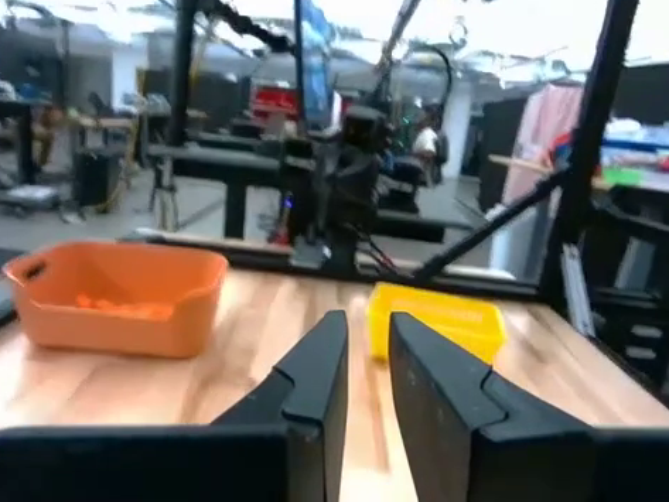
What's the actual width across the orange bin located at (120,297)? About 19 centimeters
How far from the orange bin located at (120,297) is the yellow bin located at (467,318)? About 44 centimeters
